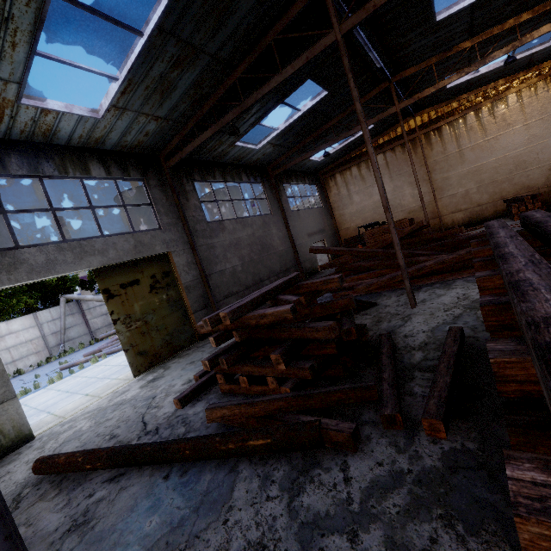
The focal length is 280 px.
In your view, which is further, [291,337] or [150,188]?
[150,188]

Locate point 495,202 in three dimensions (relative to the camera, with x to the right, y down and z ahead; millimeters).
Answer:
(14771, -4885, 18500)

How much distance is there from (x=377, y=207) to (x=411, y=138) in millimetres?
5342

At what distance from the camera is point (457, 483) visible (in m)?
2.68

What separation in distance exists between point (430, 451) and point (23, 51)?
10.0 meters

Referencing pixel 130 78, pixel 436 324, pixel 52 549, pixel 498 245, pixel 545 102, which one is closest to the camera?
pixel 498 245

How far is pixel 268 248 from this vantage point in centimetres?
1631

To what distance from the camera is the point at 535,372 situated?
1.37 meters

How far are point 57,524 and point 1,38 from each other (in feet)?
28.1

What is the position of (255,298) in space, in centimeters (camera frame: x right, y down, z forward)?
(-43, 48, 583)

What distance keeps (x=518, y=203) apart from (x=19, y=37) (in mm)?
21234

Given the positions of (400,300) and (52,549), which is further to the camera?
(400,300)

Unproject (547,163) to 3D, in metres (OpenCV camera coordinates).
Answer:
(16.50, -6.82, 16.73)

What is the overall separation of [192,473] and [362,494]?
245 cm

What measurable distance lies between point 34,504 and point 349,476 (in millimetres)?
5068

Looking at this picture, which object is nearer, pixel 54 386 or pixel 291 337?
pixel 291 337

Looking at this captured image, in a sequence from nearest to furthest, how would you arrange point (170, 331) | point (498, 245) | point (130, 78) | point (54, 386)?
point (498, 245) < point (130, 78) < point (170, 331) < point (54, 386)

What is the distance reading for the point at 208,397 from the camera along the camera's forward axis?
6.18 metres

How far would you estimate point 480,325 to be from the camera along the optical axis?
551 centimetres

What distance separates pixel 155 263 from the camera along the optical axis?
421 inches

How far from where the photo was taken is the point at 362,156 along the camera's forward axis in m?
22.2

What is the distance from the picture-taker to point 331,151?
20.5 metres

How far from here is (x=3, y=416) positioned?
6.60 metres
